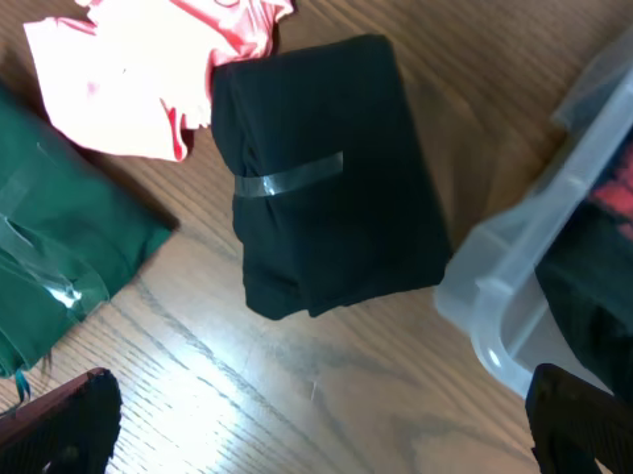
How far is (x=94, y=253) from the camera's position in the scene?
0.857 ft

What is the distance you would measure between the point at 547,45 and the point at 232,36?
23.9 centimetres

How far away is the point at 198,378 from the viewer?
0.30 metres

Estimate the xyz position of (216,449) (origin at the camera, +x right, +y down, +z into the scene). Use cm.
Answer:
(-7.1, 15.1, 30.2)

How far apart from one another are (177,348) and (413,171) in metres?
0.20

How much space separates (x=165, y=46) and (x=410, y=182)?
0.18m

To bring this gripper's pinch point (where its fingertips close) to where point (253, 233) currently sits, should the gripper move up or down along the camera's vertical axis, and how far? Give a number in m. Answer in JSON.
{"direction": "up", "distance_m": 0.036}

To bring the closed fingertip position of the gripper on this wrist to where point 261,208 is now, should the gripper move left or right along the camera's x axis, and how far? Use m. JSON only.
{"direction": "left", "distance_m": 0.033}

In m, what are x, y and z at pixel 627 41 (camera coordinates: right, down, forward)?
(0.236, -0.149, 0.324)

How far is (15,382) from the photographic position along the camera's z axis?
0.971 ft

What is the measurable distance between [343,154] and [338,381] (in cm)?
16.0

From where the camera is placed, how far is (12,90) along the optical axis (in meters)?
0.31

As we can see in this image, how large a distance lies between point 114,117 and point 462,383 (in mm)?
307

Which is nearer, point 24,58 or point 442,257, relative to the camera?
point 442,257

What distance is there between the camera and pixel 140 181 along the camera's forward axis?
30.8 centimetres

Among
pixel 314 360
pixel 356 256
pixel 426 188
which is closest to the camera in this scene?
pixel 356 256

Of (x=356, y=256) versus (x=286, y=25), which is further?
(x=286, y=25)

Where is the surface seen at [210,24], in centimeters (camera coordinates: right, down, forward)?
(-6.8, -13.6, 27.3)

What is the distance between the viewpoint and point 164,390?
302mm

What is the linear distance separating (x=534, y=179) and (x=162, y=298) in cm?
28.9

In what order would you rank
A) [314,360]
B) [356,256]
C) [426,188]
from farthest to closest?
[314,360], [426,188], [356,256]

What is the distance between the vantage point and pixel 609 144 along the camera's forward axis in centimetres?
19.8

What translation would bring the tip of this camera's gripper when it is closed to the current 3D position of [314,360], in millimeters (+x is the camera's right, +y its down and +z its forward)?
(0, 55, 213)

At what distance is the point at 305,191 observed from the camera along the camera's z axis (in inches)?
10.52

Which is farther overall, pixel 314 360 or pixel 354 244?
pixel 314 360

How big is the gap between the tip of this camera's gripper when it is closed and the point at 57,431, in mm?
49

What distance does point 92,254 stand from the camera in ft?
0.86
